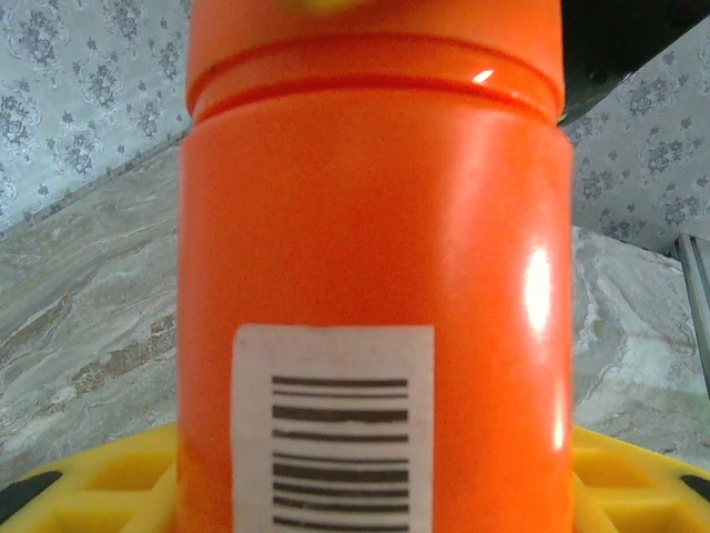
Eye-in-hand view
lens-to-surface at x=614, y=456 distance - 6.9 cm
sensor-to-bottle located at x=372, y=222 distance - 4.6 cm
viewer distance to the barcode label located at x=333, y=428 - 4.7 cm
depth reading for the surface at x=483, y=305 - 4.8 cm
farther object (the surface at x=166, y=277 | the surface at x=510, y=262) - the surface at x=166, y=277
